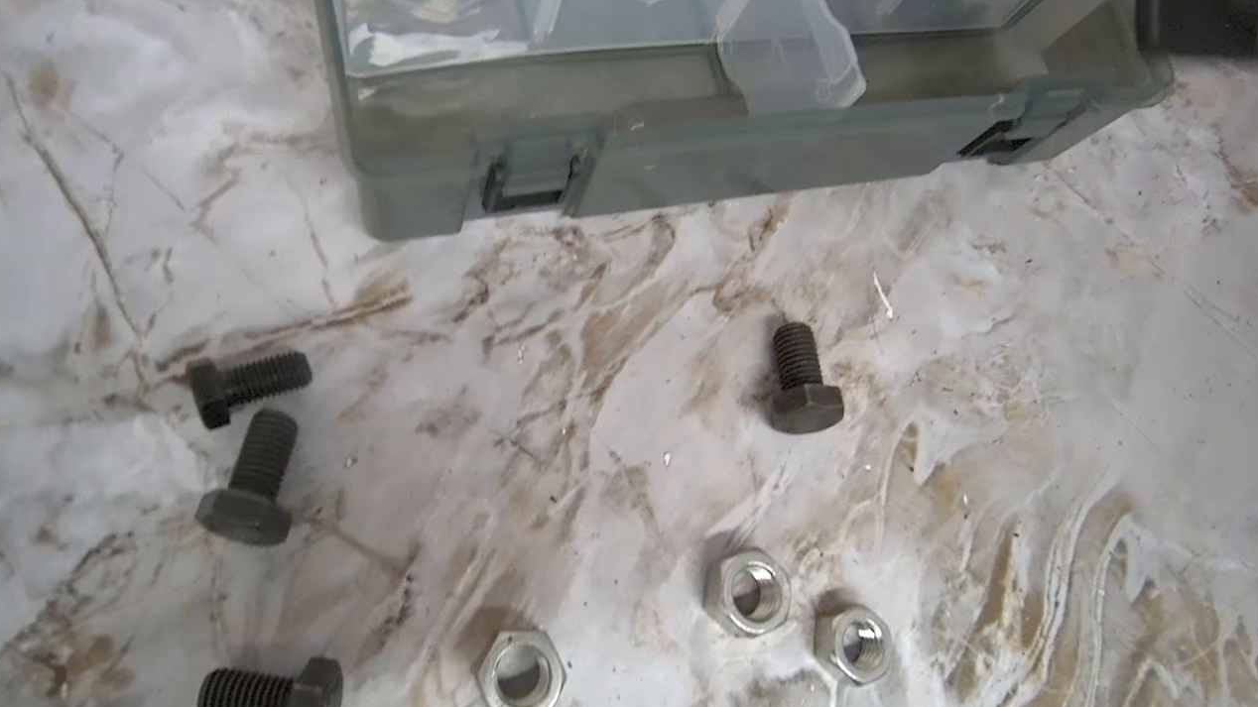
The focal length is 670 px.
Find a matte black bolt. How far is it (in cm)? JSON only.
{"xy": [810, 406], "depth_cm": 21.5}
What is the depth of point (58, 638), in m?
0.179
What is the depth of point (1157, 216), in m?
0.296
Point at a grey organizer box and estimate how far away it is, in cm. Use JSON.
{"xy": [611, 34], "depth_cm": 24.5}
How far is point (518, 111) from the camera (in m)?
0.241
